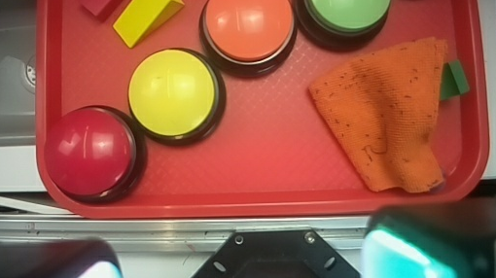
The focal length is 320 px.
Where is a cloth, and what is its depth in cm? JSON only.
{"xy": [384, 116], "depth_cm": 26.0}
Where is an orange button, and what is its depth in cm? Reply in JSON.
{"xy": [247, 18], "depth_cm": 26.1}
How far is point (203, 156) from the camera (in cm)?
29.7
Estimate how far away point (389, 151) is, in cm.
26.3
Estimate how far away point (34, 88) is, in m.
0.306
